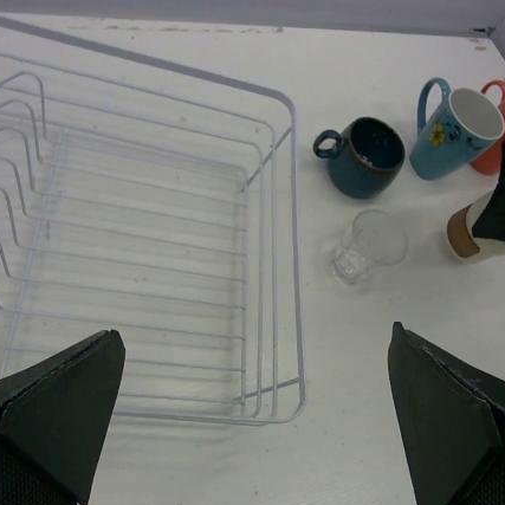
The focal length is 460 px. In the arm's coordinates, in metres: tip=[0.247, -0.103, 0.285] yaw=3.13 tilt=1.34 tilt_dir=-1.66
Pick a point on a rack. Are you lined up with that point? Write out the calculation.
Rack: pixel (70, 204)
Going straight down, the gripper lands at: (158, 466)
Gap right in the picture ≈ -0.112 m
Gap up in the picture ≈ 0.232 m
Picture right, in the arm's axes = (cos(yaw), sin(yaw)) = (cos(3.13), sin(3.13)) = (-1.000, 0.012)
Picture up, in the arm's axes = (-sin(yaw), cos(yaw)) = (-0.012, -1.000)
Move = gap right × picture right + gap up × picture up = -0.112 × (-1.000, 0.012) + 0.232 × (-0.012, -1.000) = (0.109, -0.233) m
Goal = tip + move = (0.247, -0.103) + (0.109, -0.233) = (0.356, -0.336) m
Length of the move = √(0.109² + (-0.233)²) = 0.257 m
Lined up (within 0.02 m)? 0.257 ≥ 0.02, so no
